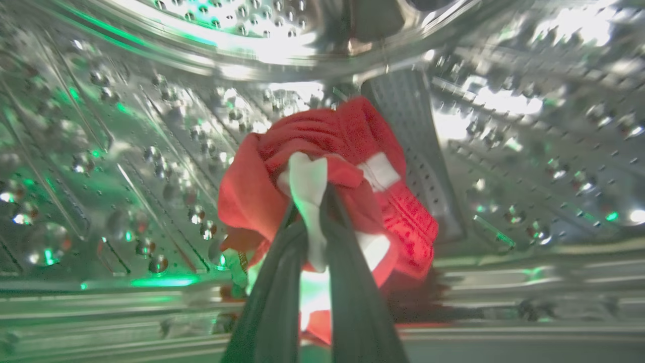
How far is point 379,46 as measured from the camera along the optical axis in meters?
0.295

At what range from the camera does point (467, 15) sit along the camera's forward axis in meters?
0.247

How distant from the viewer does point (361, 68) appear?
0.295m

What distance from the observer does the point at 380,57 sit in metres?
0.294
